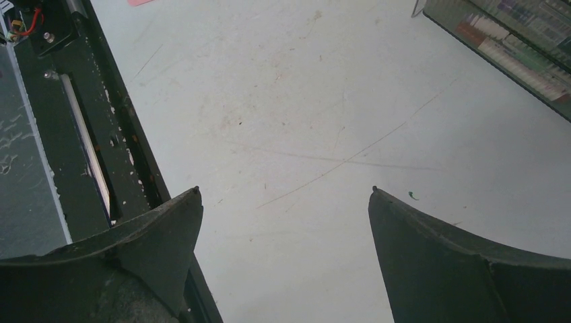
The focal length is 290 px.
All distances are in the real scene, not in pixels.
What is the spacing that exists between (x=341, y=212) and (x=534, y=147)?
203 mm

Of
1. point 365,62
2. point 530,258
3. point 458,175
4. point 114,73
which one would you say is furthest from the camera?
point 114,73

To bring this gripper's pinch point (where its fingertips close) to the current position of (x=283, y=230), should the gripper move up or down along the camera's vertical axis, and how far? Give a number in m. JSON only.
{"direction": "down", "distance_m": 0.061}

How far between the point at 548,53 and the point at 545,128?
82 mm

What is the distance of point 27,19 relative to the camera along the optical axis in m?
0.435

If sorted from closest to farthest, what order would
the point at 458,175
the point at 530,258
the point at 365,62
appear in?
the point at 530,258 → the point at 458,175 → the point at 365,62

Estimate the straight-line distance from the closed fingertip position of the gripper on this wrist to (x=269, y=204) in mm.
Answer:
189

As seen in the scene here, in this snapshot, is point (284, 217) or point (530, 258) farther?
point (284, 217)

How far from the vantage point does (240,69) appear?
14.35 inches

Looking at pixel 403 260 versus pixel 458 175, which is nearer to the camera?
pixel 403 260

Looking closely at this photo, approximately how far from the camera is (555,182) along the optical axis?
27.9 cm

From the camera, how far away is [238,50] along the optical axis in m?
0.369

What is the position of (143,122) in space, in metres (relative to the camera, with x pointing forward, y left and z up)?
(0.384, 0.192, 0.052)

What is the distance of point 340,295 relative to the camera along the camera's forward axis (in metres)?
0.306

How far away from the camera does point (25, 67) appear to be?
430 millimetres

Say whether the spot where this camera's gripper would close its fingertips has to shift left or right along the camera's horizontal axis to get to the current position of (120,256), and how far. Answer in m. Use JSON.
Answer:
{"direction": "left", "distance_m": 0.042}

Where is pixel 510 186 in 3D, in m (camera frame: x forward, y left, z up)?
(0.286, -0.222, -0.025)

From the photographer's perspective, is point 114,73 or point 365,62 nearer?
point 365,62

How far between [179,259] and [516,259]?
0.355ft

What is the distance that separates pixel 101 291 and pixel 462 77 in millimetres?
356

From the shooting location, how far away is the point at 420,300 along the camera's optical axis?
92 mm

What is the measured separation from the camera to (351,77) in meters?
0.335

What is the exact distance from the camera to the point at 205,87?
37.2 centimetres

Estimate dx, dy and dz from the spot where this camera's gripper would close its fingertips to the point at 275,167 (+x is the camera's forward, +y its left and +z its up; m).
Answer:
(0.190, 0.013, 0.010)

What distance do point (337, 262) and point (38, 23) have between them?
0.542 m

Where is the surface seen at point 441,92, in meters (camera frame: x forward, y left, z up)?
(0.312, -0.166, 0.075)

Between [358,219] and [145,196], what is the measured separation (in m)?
0.263
